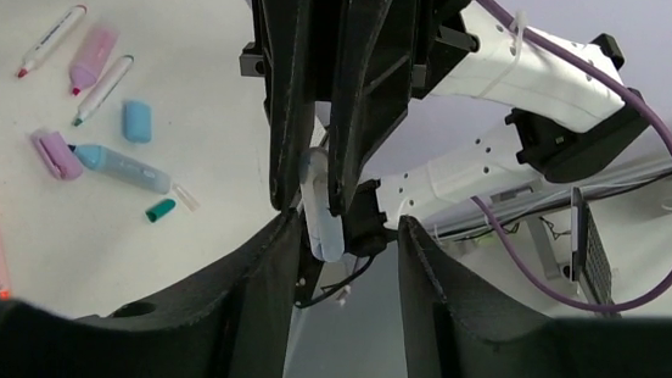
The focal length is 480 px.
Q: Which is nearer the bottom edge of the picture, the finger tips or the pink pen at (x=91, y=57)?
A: the finger tips
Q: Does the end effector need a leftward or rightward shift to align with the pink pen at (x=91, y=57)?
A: left
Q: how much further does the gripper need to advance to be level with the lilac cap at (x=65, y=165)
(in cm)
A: 16.0
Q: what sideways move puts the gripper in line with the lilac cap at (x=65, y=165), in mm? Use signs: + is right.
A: -241
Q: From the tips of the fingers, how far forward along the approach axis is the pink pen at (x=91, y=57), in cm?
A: 28.0
